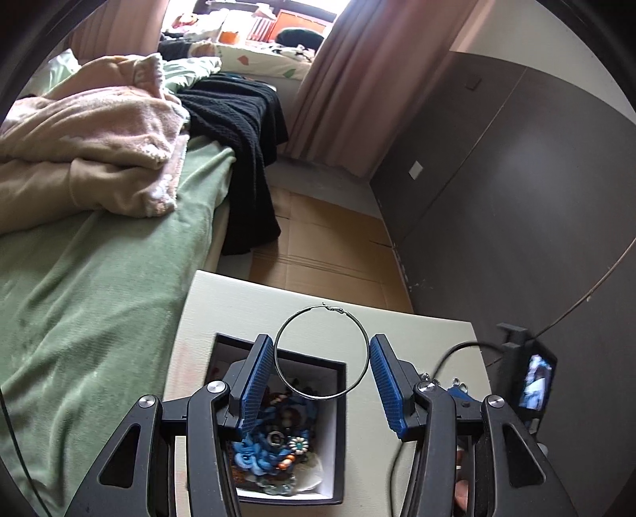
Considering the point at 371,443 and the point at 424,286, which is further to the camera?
the point at 424,286

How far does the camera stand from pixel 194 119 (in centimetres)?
38.2

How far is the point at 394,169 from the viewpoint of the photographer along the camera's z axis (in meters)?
1.323

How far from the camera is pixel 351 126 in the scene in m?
1.225

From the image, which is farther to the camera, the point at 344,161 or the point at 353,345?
the point at 344,161

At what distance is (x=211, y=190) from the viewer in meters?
0.354

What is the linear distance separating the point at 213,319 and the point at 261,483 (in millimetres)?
153

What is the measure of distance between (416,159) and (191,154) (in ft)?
3.738

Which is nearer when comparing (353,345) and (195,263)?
(353,345)

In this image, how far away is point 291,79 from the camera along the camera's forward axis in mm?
1054

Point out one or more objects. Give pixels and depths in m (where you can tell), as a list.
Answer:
- open black jewelry box (278,426): 0.158 m
- thin silver hoop earring (322,352)

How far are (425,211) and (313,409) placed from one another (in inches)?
41.81

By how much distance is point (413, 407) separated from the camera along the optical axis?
0.070m

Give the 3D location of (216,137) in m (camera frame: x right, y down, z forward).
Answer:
(-0.218, -0.293, 0.421)

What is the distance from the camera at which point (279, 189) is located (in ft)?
3.816

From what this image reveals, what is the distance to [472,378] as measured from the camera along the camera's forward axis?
292 millimetres

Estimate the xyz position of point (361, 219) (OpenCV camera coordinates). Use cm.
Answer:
(22.2, -30.4, 127.1)

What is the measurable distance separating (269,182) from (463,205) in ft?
3.010
